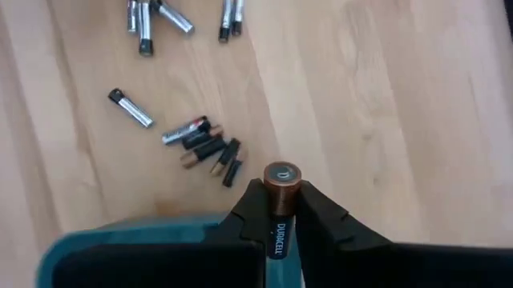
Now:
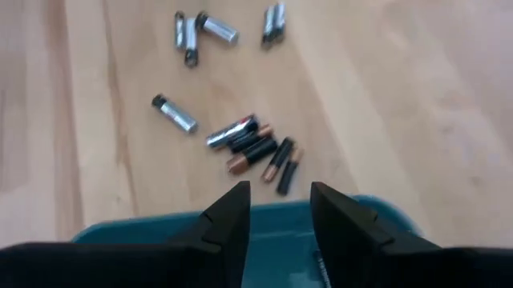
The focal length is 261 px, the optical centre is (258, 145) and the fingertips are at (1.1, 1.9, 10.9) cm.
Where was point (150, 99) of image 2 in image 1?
[106, 92]
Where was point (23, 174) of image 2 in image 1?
out of view
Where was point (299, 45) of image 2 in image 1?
[254, 41]
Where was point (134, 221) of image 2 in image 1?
[110, 229]
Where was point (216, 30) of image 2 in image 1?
[172, 17]
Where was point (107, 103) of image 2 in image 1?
[59, 85]
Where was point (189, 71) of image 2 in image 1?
[144, 61]
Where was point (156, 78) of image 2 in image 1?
[110, 66]
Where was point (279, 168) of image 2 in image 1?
[225, 165]
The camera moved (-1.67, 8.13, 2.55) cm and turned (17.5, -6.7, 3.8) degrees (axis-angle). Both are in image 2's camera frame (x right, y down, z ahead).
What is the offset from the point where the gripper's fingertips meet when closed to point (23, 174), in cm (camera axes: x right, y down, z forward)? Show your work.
Match in image 1: out of view, so can't triangulate
Depth by eye ≈ 23.9 cm
Right of the camera ≈ -21.9 cm
Down from the camera ≈ 2.6 cm
Offset = (right, down, depth) - fingertips = (-21.9, 2.6, 23.9) - (1.1, 1.9, 10.9) = (-23.0, 0.7, 13.0) cm
Would closing now pinch that exact spot? no
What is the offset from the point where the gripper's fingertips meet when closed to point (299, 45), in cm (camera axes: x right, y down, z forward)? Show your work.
Match in image 1: (254, 41)
Lens distortion: small
Without the rotation = (254, 41) rotated by (-17.5, 6.7, -3.8) degrees = (280, 125)
Parallax in y = 125 - 45 = 80 px
Pixels from centre = 125 - 145 = -20 px
Depth = (focal length * move down - pixels from centre * move ahead) / parallax = (261 * 8.13 - (-20) * 2.55) / 80 = (2121.93 - (-51)) / 80 = 2172.93 / 80 = 27.2 cm
Right of the camera = (x - centre x) * depth / focal length = (299 - 258) * 27.2 / 261 = 4.3 cm
Down from the camera = (y - centre y) * depth / focal length = (45 - 145) * 27.2 / 261 = -10.4 cm
Offset = (right, down, depth) - fingertips = (4.3, -10.4, 27.2) - (1.1, 1.9, 10.9) = (3.2, -12.3, 16.3) cm
Would closing now pinch that exact spot? no
